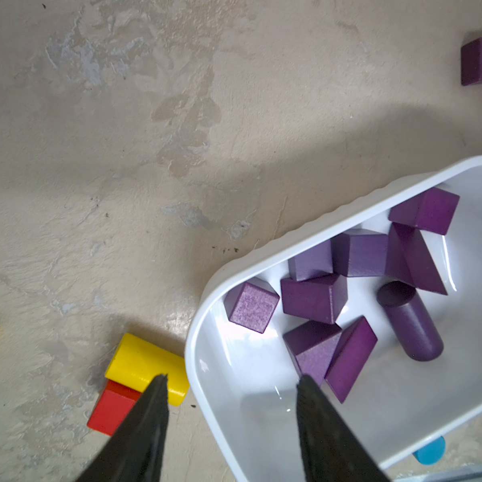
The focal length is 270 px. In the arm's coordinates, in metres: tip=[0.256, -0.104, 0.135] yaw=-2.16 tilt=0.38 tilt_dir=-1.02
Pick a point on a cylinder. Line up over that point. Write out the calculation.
Cylinder: pixel (409, 321)
Where the gripper would land: (209, 282)
Gap right in the image ~ 0.155 m
Gap up in the image ~ -0.030 m
Image right, in the arm's axes = (cos(yaw), sin(yaw)) = (cos(-2.16), sin(-2.16)) = (-0.556, -0.831)
Image up, in the arm's axes = (-sin(yaw), cos(yaw)) = (0.831, -0.556)
Move = gap right * image right + gap up * image up = 0.155 * (-0.556, -0.831) + (-0.030) * (0.831, -0.556) = (-0.111, -0.112) m
New position = tip + move = (0.256, -0.104) + (-0.111, -0.112) = (0.145, -0.216) m
Distance to move = sqrt((-0.111)**2 + (-0.112)**2) = 0.158 m
Lined up to begin with (within 0.02 m)? 0.158 >= 0.02, so no
